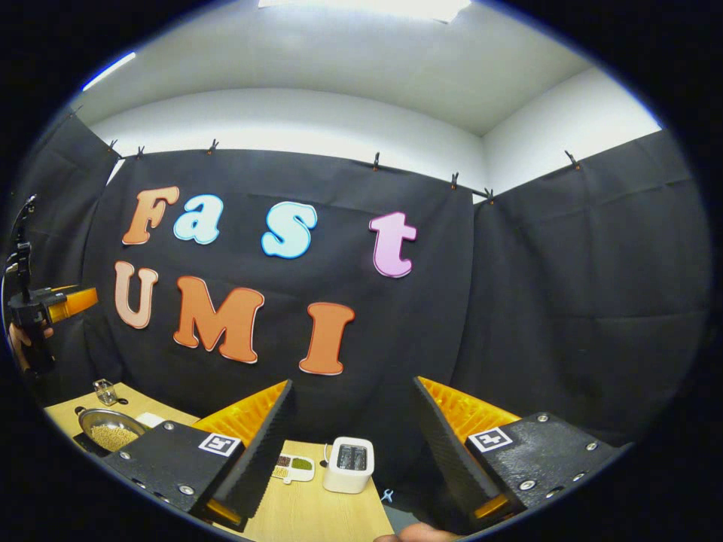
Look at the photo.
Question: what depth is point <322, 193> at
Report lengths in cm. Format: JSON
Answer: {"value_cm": 83.8}

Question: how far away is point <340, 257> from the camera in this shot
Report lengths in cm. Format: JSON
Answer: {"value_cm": 79.4}

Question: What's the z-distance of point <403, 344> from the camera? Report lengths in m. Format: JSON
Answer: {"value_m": 0.811}

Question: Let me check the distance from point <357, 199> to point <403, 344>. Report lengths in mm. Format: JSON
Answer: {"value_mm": 595}

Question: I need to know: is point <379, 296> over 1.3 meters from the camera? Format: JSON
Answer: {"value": false}

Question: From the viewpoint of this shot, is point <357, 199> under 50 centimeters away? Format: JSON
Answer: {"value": false}

